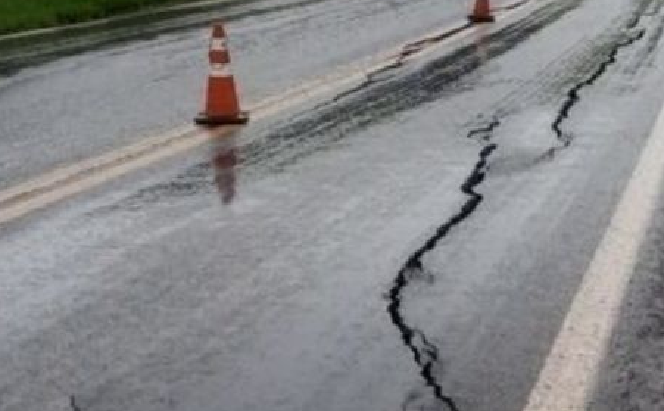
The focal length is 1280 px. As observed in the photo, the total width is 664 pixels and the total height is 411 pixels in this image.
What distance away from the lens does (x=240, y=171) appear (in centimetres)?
775

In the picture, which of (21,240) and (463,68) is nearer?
(21,240)

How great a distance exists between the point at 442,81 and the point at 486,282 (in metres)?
6.17

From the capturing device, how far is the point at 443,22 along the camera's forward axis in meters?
17.0

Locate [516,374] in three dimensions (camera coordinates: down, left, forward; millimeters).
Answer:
(582, -632, 4378)

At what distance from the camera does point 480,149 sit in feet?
27.2

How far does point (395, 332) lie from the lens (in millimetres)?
4842

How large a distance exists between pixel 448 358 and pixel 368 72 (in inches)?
304

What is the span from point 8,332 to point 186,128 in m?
4.46

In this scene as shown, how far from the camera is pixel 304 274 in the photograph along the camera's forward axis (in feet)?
18.3

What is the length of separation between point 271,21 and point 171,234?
11.9 metres

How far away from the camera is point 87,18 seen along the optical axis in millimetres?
19014

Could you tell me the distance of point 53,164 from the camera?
810 cm

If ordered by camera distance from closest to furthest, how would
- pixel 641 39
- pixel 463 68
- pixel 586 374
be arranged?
pixel 586 374
pixel 463 68
pixel 641 39

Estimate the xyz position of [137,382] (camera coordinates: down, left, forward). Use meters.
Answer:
(0.60, 0.66, 4.41)

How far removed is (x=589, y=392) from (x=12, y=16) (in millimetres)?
14653

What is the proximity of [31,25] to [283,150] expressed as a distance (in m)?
10.2

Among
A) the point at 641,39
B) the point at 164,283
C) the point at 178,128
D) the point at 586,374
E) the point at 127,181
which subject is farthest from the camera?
the point at 641,39

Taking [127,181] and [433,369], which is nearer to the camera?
[433,369]

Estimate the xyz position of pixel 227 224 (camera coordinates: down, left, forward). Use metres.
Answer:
(0.10, 0.52, 6.48)

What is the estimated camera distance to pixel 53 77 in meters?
12.4

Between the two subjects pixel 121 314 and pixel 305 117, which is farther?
pixel 305 117

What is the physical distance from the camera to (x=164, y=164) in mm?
8012
